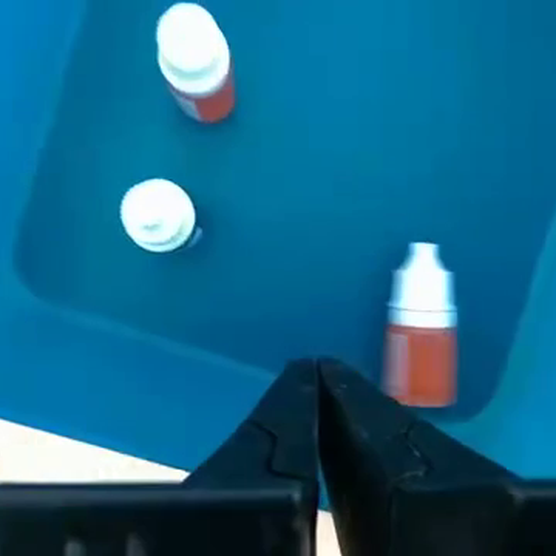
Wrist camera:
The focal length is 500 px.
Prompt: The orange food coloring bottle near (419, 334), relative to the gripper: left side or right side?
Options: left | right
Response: right

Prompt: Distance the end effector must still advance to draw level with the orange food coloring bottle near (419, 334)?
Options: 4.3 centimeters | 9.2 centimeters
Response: 4.3 centimeters

